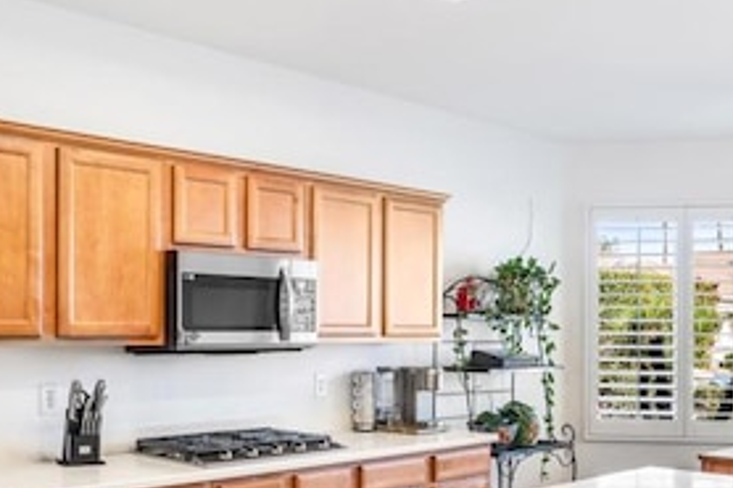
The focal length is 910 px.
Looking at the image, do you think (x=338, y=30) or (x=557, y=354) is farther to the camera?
(x=557, y=354)

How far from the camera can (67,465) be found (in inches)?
134

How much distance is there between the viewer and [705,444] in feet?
19.8

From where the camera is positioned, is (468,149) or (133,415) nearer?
(133,415)

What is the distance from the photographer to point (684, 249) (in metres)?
6.25

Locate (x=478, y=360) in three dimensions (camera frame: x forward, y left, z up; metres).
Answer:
(5.20, -0.64, -0.67)

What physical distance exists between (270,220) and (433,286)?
117 cm

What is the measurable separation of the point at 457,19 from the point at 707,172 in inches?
120

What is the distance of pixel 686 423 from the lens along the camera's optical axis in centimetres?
607

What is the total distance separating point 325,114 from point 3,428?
2301 mm

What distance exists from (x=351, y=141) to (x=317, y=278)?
1038 millimetres

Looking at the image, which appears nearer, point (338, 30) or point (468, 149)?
point (338, 30)

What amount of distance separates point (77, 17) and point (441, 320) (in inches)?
98.4

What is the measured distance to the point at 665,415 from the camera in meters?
6.10

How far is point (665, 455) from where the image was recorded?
19.9ft

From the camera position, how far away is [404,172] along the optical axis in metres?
5.25

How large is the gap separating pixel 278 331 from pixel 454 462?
1.17 m

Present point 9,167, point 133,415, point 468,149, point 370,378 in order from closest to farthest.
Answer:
point 9,167, point 133,415, point 370,378, point 468,149

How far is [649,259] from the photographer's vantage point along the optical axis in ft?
20.5

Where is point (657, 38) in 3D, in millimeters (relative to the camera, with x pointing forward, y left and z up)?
(4162, -1282, 894)

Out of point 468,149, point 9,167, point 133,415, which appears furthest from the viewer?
point 468,149

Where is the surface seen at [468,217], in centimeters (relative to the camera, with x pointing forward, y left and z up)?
(566, -62, 15)

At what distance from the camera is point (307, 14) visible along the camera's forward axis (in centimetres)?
386
